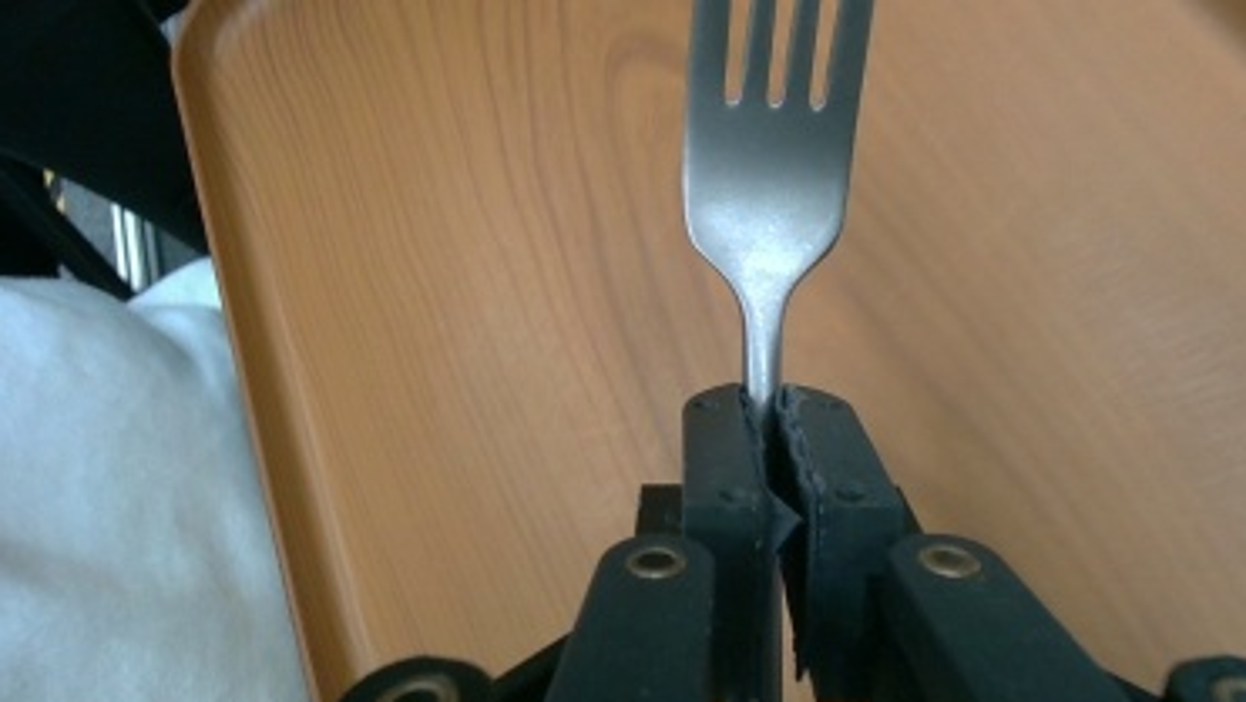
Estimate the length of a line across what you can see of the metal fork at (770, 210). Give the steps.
Physical size ≈ 2.1 cm
Endpoints: (687, 200), (841, 219)
Apparent size = sqrt((841 - 687)^2 + (219 - 200)^2) = 155 px
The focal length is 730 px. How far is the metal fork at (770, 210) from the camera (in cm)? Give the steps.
Depth = focal length * physical size / apparent size = 730 * 2.1 / 155 = 9.9 cm
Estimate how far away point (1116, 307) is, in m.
0.15
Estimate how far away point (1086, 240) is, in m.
0.16
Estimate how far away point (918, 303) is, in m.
0.17
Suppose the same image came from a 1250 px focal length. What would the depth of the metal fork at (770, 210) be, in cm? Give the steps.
Depth = focal length * physical size / apparent size = 1250 * 2.1 / 155 = 16.9 cm
